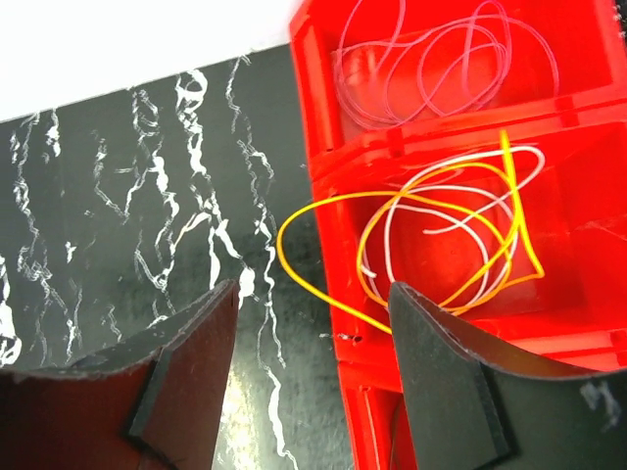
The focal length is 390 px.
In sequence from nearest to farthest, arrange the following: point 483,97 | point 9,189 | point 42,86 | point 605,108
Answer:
1. point 605,108
2. point 483,97
3. point 42,86
4. point 9,189

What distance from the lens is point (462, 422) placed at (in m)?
0.075

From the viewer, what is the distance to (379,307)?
0.254 meters

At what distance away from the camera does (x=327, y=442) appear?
27.7cm

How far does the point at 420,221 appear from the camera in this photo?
0.277 meters

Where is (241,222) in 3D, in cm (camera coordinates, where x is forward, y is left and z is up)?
(30.2, 6.0, 1.3)

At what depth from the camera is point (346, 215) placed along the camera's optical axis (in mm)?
249

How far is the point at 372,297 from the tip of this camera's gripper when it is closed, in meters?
0.105

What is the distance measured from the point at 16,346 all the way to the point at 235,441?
8.18 inches

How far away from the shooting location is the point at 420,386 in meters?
0.106

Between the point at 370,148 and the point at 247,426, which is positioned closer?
the point at 370,148

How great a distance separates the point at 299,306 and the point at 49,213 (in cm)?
23.5

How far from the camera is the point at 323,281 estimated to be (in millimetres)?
288

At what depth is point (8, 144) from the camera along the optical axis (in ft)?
1.125

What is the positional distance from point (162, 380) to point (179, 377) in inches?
0.40

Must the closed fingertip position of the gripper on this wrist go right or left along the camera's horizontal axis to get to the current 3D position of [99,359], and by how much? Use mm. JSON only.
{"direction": "left", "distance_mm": 41}

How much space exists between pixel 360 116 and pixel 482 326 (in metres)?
0.173

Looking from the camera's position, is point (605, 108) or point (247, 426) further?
point (247, 426)

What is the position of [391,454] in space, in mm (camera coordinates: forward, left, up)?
(241, -47, -137)

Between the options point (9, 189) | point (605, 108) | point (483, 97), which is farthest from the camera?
point (9, 189)

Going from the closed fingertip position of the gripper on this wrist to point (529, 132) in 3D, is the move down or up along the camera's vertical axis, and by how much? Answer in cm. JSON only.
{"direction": "up", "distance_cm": 7.5}

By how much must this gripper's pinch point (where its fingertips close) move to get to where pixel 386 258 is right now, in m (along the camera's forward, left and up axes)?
(0.107, -0.048, 0.006)

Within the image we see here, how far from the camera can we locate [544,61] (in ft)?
0.834

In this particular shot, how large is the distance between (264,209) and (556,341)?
8.25 inches

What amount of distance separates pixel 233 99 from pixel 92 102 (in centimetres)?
13.1

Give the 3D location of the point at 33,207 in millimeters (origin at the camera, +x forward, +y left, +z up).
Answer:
(333, 249, 28)

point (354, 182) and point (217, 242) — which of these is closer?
point (354, 182)
